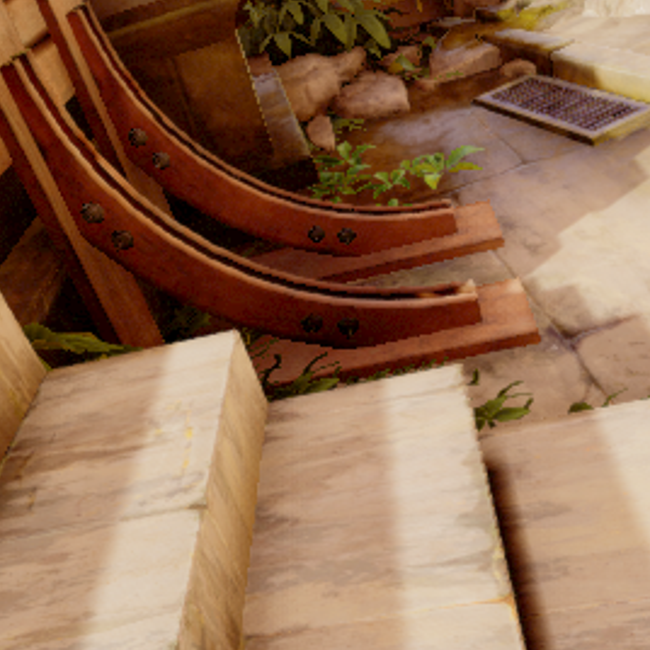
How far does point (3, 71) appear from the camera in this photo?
2.36 meters

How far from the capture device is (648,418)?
1808 mm

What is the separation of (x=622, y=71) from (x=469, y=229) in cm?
157

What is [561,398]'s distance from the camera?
2.55 meters

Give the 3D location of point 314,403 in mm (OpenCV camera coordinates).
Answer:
(-27, 179, 1829)

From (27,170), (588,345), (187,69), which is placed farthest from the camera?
(187,69)

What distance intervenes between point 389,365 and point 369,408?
3.64 feet

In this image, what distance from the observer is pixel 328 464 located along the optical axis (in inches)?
65.2

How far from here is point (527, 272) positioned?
10.4ft

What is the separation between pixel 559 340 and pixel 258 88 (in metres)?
2.86

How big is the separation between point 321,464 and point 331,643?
417 millimetres

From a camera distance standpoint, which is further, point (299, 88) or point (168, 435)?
point (299, 88)

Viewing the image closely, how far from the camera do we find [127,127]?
319 cm

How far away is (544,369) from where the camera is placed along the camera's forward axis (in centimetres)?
268

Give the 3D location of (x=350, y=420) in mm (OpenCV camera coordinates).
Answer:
(56, 209, 1747)

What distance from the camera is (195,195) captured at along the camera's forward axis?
11.0ft

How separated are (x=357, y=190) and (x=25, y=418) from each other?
2.78 metres

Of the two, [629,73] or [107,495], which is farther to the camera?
[629,73]

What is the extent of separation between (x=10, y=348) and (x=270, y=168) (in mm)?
2196

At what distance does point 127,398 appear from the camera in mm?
1652

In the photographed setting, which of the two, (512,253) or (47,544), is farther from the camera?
(512,253)

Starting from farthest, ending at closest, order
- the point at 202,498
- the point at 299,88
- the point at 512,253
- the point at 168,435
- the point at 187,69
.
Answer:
1. the point at 299,88
2. the point at 187,69
3. the point at 512,253
4. the point at 168,435
5. the point at 202,498

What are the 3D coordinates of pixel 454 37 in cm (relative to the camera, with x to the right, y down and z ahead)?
(92, -205, 541)
